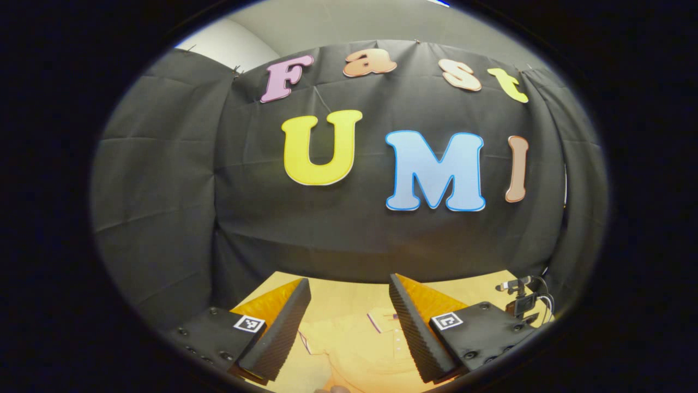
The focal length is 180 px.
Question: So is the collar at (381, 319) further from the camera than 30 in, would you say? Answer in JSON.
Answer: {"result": false}

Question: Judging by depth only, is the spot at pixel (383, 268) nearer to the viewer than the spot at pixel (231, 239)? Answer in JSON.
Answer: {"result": true}

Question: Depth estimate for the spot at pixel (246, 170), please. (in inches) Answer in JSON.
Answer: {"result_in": 32.9}

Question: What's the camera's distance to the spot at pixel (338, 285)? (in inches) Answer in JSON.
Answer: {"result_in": 26.7}

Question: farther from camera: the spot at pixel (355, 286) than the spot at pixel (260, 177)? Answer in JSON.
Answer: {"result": false}

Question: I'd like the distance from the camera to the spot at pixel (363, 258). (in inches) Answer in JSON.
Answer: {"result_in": 26.9}

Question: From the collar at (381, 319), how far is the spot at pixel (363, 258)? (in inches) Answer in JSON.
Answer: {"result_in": 11.9}

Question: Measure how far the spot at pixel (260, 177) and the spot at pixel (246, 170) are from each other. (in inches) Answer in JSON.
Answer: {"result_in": 5.4}

